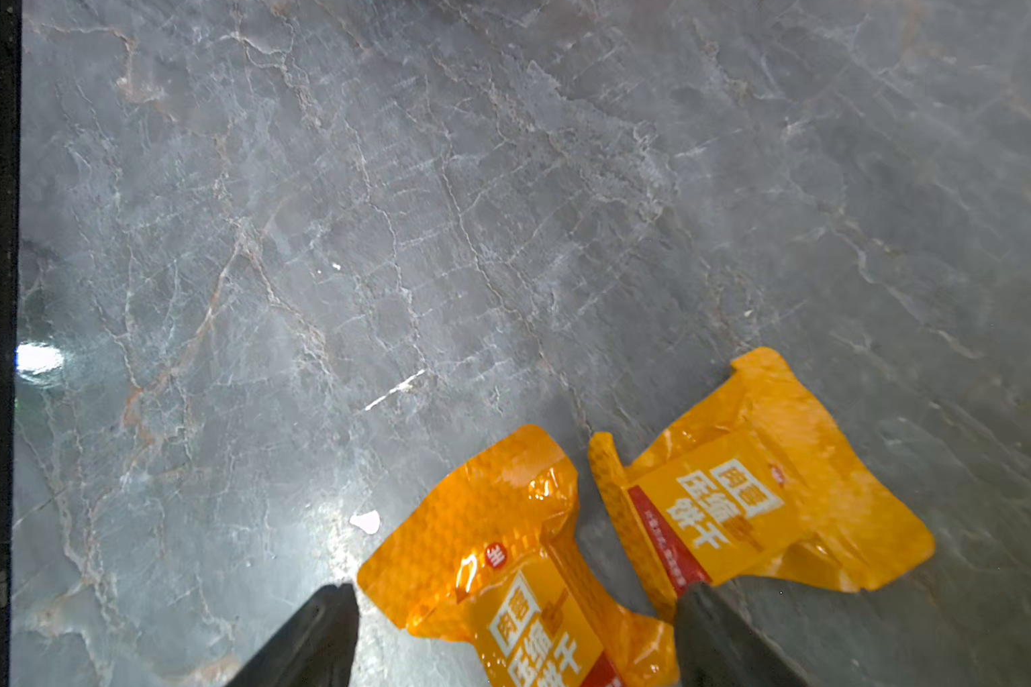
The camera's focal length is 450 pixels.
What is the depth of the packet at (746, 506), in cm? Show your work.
Actual span ≈ 7.6 cm
Edges: (634, 567), (851, 449)
Apparent span = √((851 - 634)² + (567 - 449)²) = 247 px
Depth = focal length × actual span / apparent span = 450 × 7.6 / 247 = 13.8 cm
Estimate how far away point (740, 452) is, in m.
0.131
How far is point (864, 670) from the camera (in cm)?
12.7
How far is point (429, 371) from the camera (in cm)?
17.1
